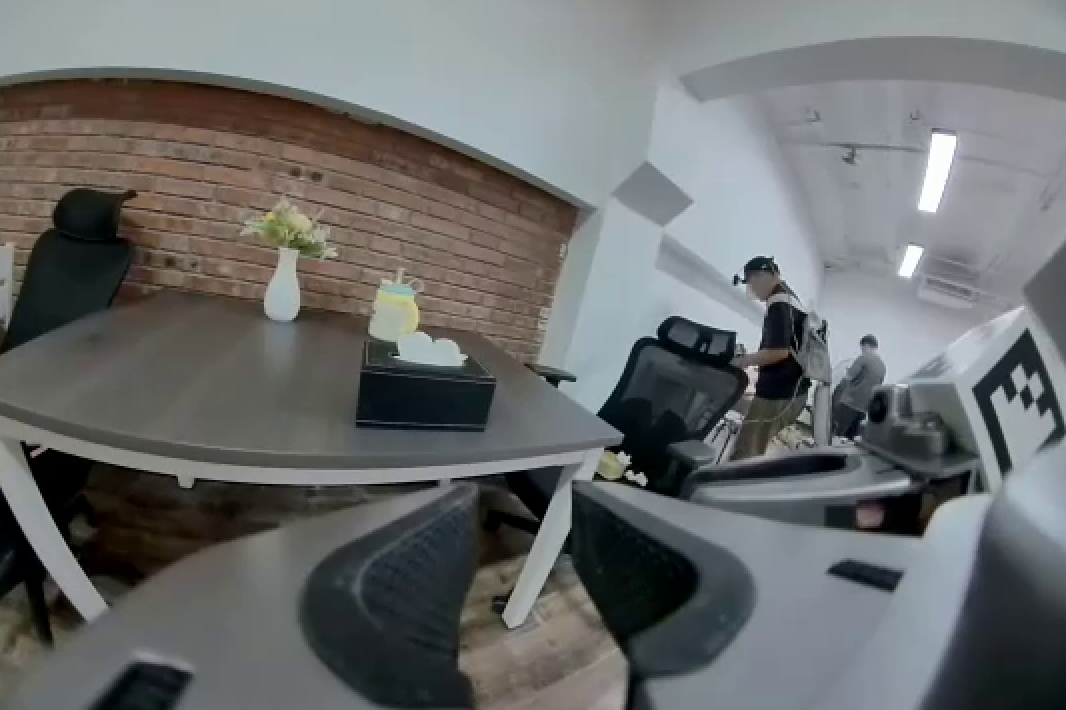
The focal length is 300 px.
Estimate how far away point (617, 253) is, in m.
1.309
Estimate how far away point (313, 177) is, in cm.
77.9
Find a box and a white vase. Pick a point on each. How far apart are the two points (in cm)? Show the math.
Box: pixel (401, 393), depth: about 41.3 cm
White vase: pixel (281, 305), depth: about 68.5 cm
Difference across the image: about 51.7 cm
Depth difference = 68.5 - 41.3 = 27.2 cm
Straight-line distance = sqrt(difference across the image^2 + depth difference^2) = sqrt(51.7^2 + 27.2^2) = 58.4 cm
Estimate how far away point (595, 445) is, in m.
0.587
